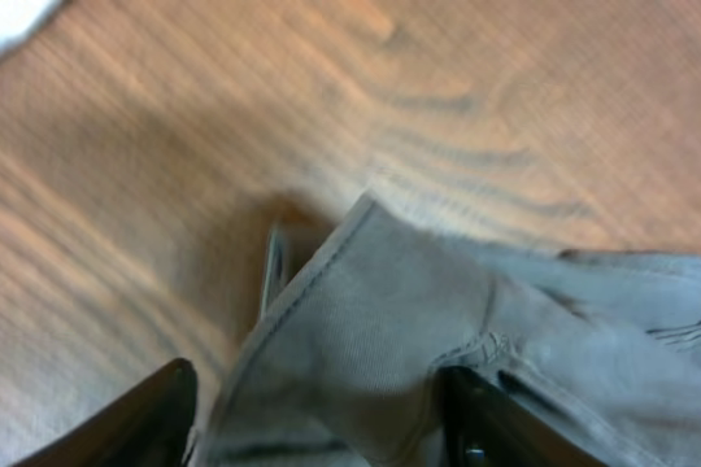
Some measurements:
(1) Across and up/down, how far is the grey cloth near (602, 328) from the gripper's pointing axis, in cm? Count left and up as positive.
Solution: [-9.7, -2.0]
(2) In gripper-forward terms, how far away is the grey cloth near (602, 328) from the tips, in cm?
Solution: 4.5
